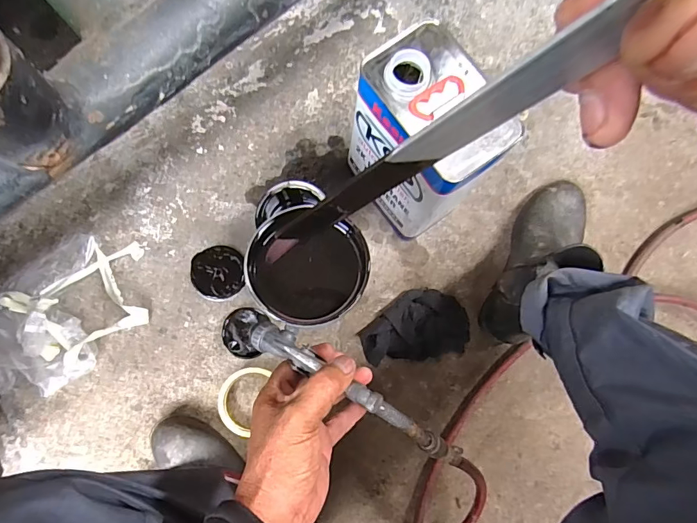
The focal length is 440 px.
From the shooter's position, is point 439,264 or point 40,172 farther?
point 439,264

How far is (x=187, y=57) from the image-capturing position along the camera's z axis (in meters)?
0.266

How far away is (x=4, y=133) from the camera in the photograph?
203mm

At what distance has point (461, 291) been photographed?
67.9cm

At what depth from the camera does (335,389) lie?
0.999 feet

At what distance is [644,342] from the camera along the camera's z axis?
354 mm

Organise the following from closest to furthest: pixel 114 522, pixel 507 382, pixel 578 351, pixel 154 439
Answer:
pixel 114 522 → pixel 578 351 → pixel 154 439 → pixel 507 382

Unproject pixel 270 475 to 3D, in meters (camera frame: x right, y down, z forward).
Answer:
(-0.052, 0.141, 0.280)

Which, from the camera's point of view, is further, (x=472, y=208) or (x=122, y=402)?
(x=472, y=208)

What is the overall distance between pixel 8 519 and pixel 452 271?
58.7 cm

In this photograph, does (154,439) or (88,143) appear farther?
(154,439)

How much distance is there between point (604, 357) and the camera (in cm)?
38.5

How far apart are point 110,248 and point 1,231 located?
17.5cm

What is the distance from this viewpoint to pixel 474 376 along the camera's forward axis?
0.655 metres

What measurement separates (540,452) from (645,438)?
0.346 m

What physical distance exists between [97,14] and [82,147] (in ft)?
0.255

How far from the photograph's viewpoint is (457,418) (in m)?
0.639

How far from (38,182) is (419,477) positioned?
585 mm

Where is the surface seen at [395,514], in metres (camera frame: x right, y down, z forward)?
(0.066, 0.360, 0.610)

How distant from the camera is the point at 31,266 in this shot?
0.637 meters

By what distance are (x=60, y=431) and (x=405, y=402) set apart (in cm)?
50.7

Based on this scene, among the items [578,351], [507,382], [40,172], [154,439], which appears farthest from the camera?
[507,382]

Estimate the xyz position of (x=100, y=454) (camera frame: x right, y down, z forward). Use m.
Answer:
(-0.359, 0.280, 0.600)
